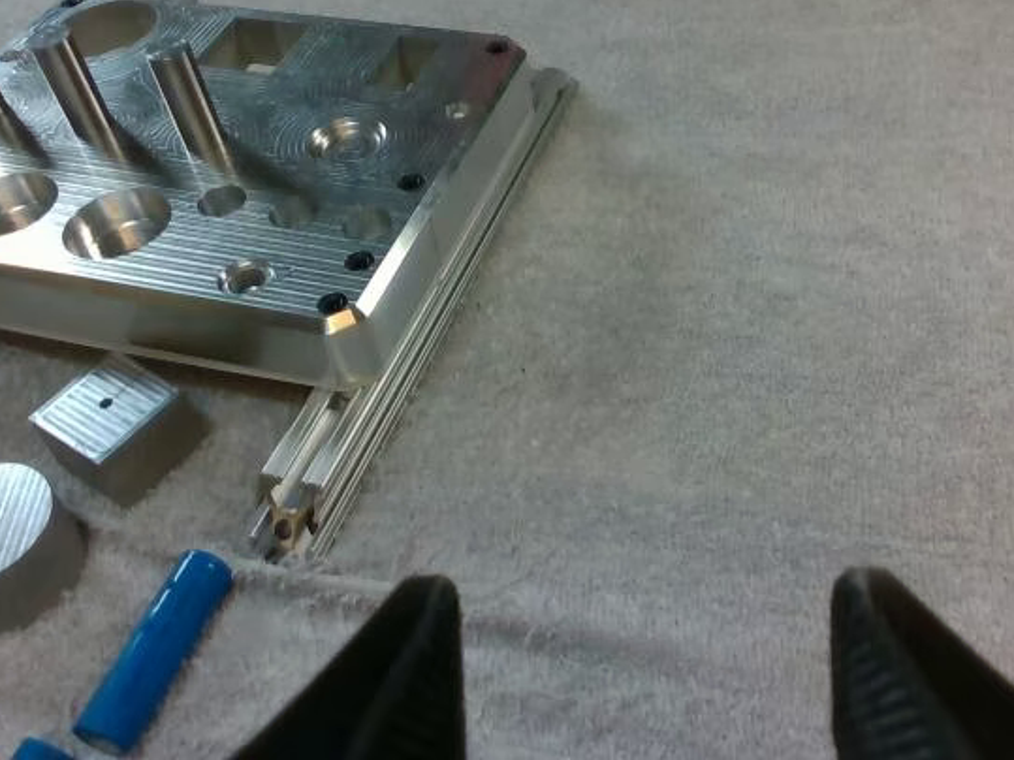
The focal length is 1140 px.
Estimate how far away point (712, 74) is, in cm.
57.3
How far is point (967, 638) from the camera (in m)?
0.350
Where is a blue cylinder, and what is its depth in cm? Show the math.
Location: (121, 712)
Edges: (130, 636), (179, 667)
Size in pixels = sqrt((179 - 130)^2 + (667 - 636)^2) = 58 px
Actual size ≈ 1.8 cm
Distance = focal length * actual size / size in pixels = 1140 * 1.8 / 58 = 35.4 cm
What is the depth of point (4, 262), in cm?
42.8
